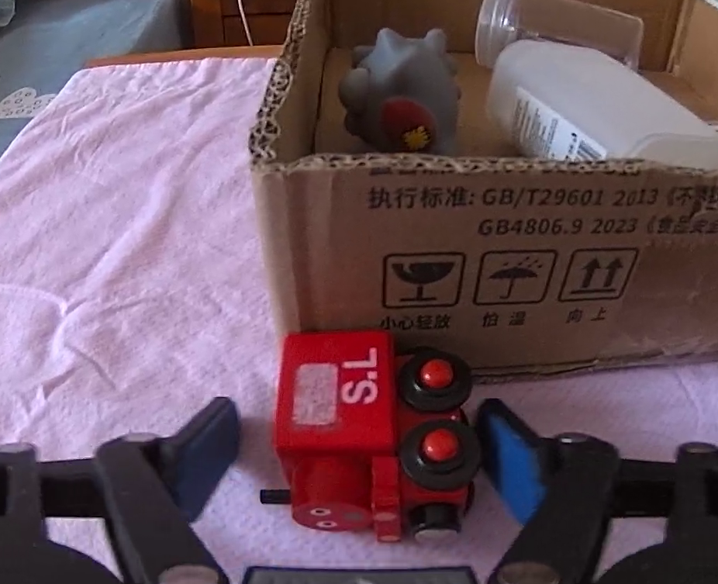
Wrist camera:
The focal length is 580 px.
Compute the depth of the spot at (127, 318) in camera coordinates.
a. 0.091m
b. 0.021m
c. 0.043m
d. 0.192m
d
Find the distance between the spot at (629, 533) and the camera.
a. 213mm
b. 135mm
b
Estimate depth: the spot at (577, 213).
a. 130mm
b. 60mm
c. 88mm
a
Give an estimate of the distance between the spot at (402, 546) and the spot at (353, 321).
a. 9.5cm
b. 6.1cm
b
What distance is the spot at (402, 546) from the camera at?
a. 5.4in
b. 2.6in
a
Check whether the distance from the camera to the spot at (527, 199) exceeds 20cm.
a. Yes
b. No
b
